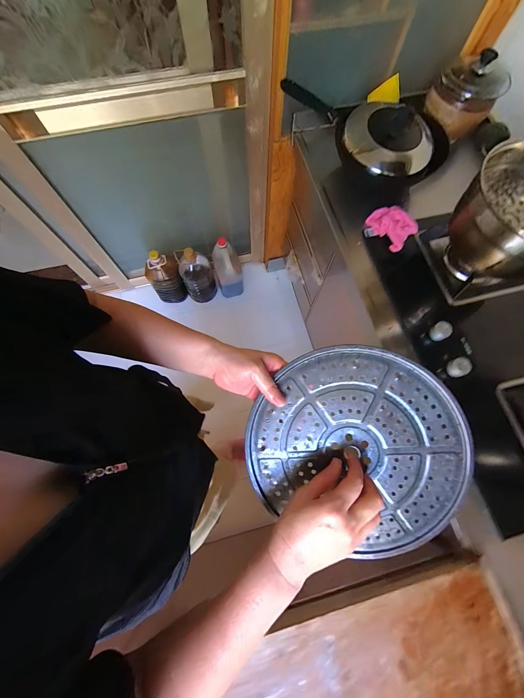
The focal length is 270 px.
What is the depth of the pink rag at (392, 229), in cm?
74.4
